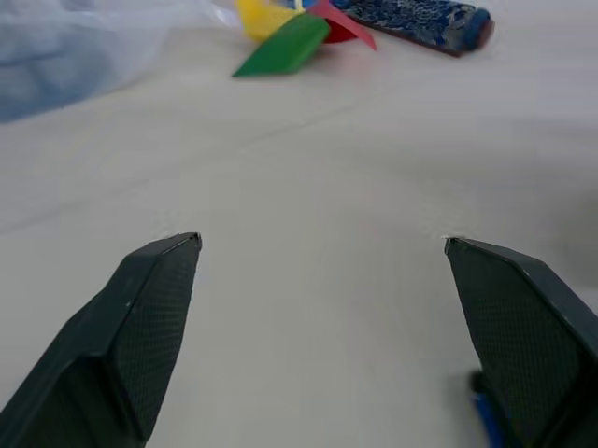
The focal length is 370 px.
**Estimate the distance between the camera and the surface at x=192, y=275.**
9.9 centimetres

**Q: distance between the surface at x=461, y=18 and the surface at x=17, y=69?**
43.0 centimetres

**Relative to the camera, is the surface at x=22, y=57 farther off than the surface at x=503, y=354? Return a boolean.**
True

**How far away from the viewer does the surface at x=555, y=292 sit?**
6.6 centimetres

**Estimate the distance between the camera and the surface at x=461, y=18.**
37.5 centimetres

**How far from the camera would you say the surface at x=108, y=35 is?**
33.1 centimetres

